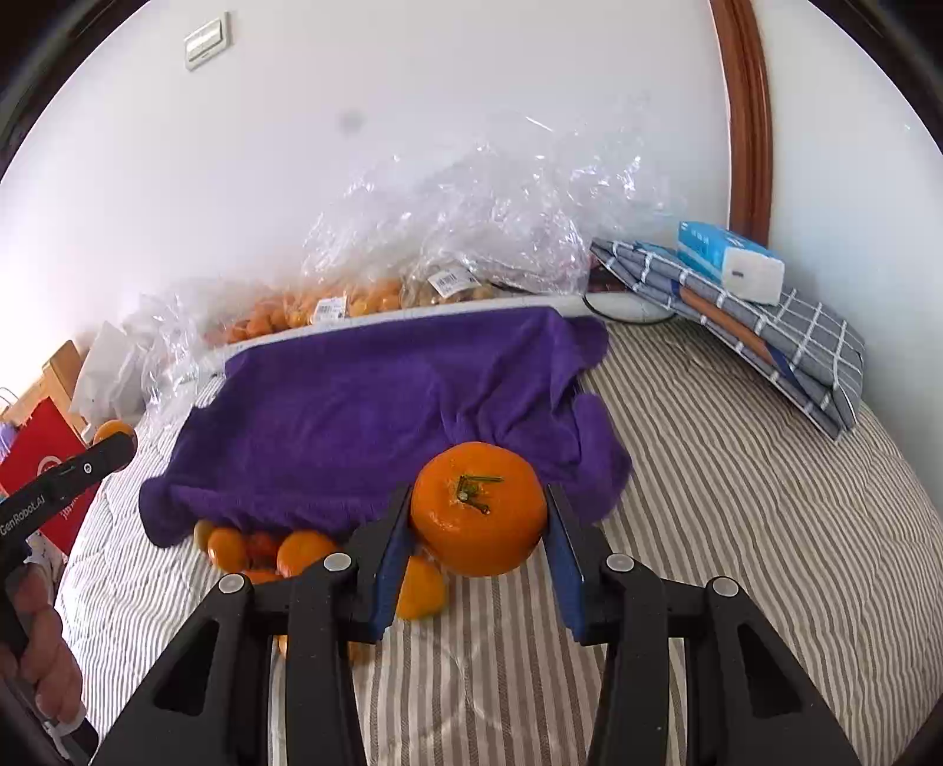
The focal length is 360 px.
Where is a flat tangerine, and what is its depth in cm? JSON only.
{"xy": [479, 516], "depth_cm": 9.6}
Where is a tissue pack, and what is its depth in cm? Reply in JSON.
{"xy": [731, 260], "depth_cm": 29.2}
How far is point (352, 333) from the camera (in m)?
0.346
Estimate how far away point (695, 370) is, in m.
0.290
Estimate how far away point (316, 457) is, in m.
0.258
